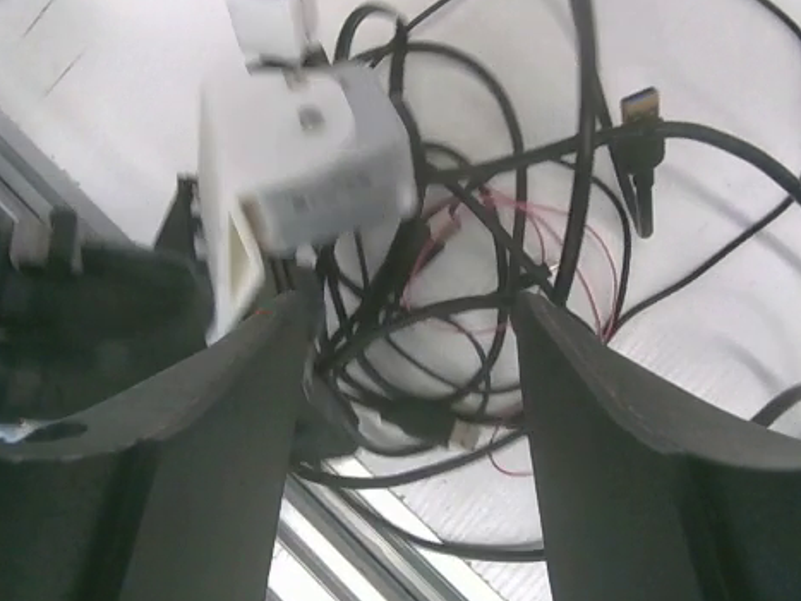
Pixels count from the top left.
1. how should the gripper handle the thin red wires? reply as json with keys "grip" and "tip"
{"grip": "light", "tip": "lift them slowly and don't yank, they could snap or snag on the other things around them"}
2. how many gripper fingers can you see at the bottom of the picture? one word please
two
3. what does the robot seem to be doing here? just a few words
probably sorting or picking up tangled cables
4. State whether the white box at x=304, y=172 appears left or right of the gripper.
left
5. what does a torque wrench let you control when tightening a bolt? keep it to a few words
how much twisting force you apply
